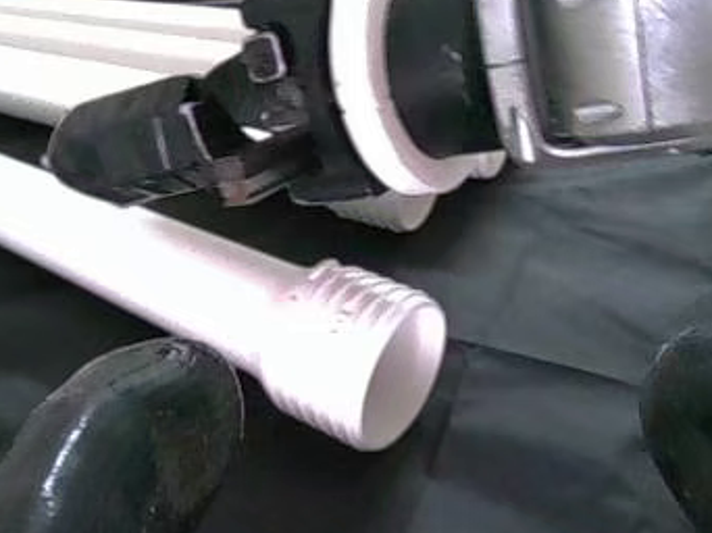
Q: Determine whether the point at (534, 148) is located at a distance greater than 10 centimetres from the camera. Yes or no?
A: Yes.
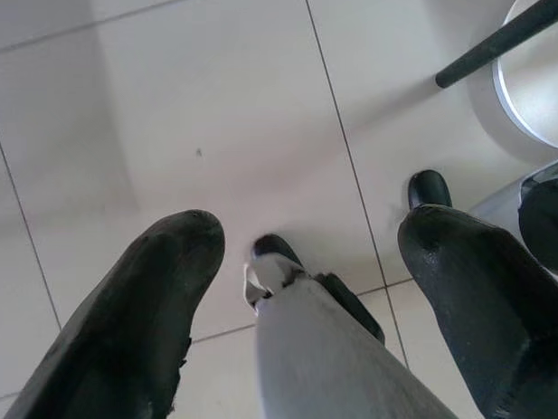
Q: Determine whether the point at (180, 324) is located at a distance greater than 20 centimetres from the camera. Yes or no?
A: No.
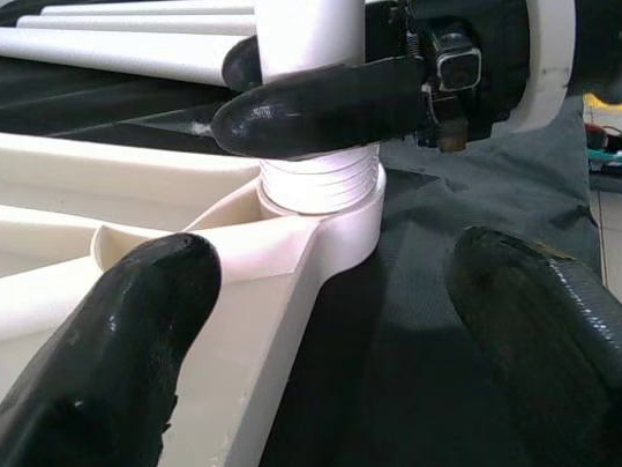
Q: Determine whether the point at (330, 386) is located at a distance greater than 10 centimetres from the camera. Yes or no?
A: Yes.
